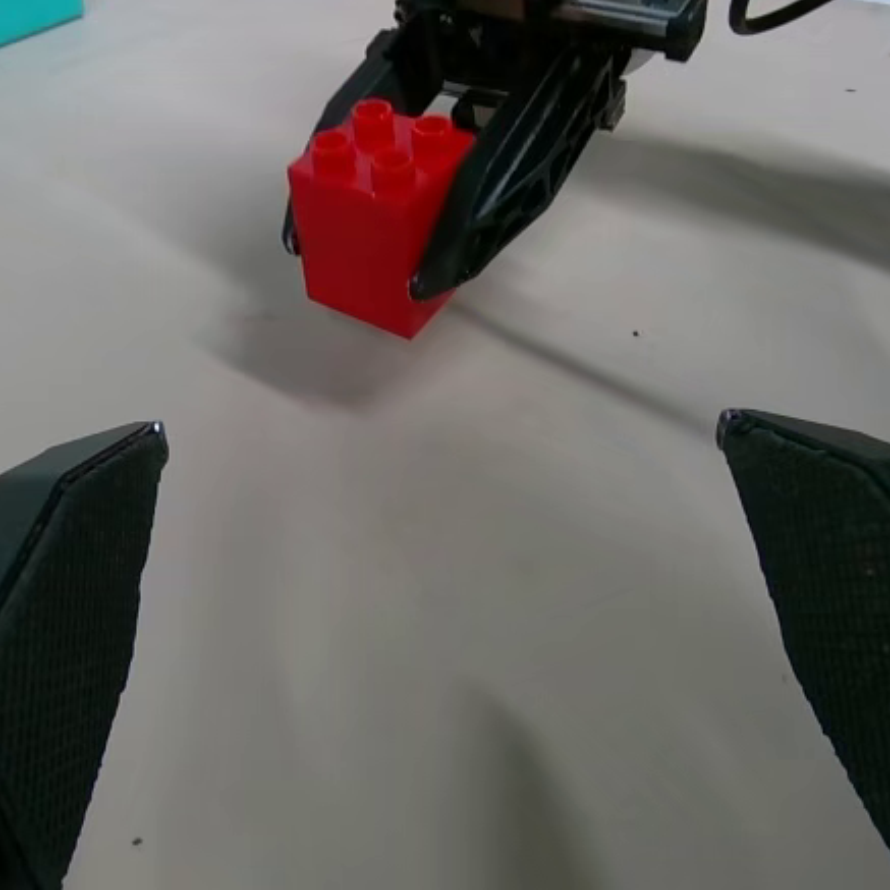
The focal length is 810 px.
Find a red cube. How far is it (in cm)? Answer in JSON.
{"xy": [371, 178], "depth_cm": 17.0}
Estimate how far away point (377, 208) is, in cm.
17.1
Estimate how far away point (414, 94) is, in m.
0.228
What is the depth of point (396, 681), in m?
0.141
